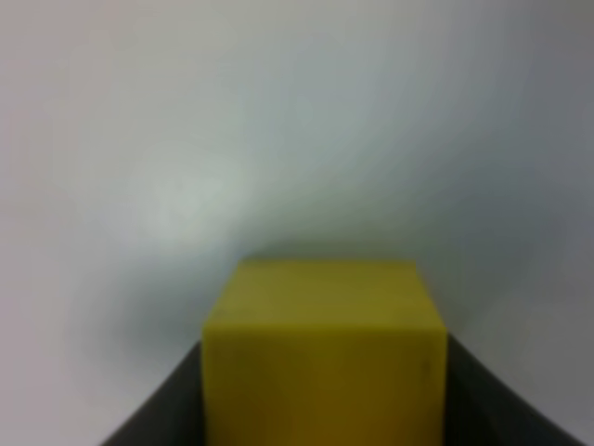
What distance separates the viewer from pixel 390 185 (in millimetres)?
117

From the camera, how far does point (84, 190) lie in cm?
12.1

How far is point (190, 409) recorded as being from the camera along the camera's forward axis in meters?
0.09

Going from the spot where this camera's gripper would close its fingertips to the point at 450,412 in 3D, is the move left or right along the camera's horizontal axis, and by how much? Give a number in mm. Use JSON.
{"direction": "right", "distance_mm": 23}

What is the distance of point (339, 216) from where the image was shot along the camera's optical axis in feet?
0.39

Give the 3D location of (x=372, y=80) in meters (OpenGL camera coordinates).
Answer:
(0.015, 0.029, -0.113)

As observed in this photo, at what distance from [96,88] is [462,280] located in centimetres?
8.7

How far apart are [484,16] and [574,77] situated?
0.86 inches

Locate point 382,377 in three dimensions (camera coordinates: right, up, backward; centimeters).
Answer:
(1.4, -2.5, -9.3)

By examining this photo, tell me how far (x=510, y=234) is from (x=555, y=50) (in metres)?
0.04

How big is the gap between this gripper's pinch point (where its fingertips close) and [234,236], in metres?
0.03

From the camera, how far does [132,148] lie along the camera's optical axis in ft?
0.39

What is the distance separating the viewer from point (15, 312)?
12.7 cm

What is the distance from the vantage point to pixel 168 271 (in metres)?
0.12

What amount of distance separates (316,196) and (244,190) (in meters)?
0.02

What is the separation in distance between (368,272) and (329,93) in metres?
0.04

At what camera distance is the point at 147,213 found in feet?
0.40

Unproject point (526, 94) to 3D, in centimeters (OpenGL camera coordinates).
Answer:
(4.5, 2.6, -11.3)

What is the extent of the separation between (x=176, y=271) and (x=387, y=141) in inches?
2.10

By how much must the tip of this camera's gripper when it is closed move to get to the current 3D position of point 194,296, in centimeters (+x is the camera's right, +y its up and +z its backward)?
(-2.6, 1.4, -0.6)

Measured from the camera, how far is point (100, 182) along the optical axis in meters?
0.12
